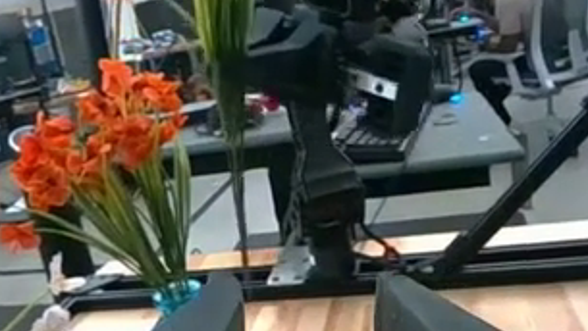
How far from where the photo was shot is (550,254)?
2.510 feet

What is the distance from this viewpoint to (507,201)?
0.711m

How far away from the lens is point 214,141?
1.144 metres

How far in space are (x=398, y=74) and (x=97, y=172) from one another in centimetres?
25.0

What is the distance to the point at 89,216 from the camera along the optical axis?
51.9 cm

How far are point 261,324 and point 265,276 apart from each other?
10.6cm

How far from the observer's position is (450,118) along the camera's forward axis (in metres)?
1.348

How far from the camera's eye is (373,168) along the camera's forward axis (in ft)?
3.533

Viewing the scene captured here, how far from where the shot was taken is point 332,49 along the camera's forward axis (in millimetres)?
419

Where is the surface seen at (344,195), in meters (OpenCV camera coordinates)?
(0.059, 0.036, 0.756)

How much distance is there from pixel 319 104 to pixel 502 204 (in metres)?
0.368

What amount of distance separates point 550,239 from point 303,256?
31.7 cm

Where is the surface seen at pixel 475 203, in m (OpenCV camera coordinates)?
(0.308, 0.065, 1.091)

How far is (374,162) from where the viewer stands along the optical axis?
3.595ft

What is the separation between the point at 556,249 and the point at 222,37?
0.562 metres

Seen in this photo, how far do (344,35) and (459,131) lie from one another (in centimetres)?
85.1

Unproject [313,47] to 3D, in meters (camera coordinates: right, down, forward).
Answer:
(0.012, -0.077, 0.414)

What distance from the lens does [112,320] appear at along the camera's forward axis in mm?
818
